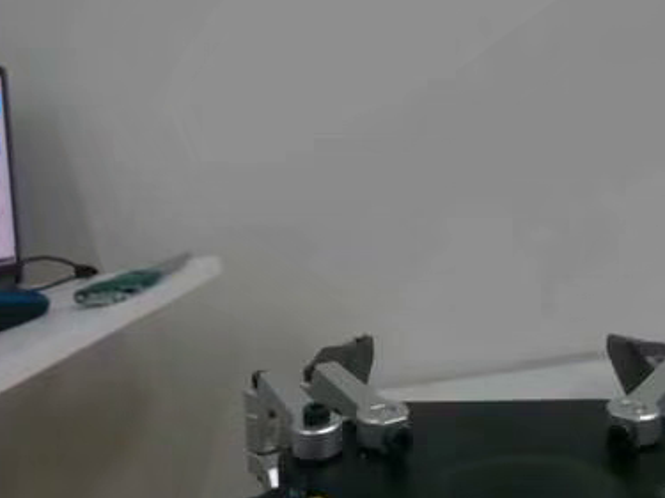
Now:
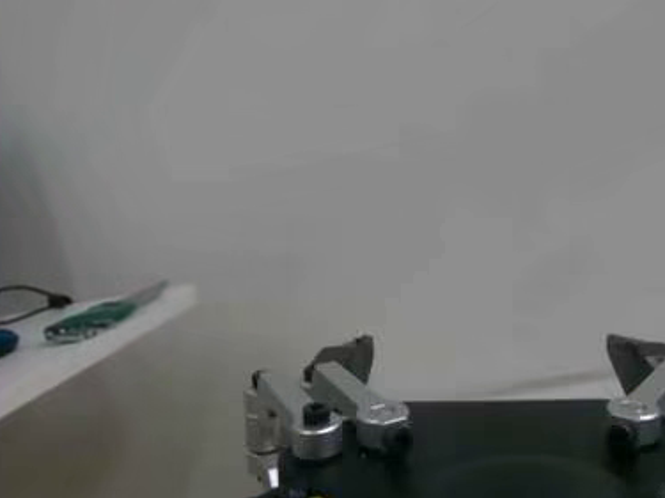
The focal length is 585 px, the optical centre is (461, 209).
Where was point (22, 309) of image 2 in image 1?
[49, 278]
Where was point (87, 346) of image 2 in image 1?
[116, 310]
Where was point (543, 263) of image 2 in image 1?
[566, 238]
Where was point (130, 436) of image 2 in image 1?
[154, 407]
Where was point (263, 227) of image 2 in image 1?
[285, 201]
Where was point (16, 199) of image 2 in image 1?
[43, 172]
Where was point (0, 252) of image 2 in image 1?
[28, 224]
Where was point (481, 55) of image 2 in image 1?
[506, 27]
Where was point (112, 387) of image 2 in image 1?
[136, 358]
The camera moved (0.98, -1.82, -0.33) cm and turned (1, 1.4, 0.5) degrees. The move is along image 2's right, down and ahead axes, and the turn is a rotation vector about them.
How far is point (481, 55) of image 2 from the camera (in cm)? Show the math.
Same point in image 1: (506, 27)
Lens distortion: small
Without the rotation = (506, 27) rotated by (-1, -1.4, -0.5) degrees = (490, 38)
Shift in y = 38 - 55 = -17 px
Pixels from centre = 38 - 209 = -171 px
Depth = (focal length * move down - pixels from centre * move ahead) / shift = (585 * (-1.82) - (-171) * (-0.33)) / (-17) = (-1064.7 - 56.43) / (-17) = -1121.13 / (-17) = 65.9 cm
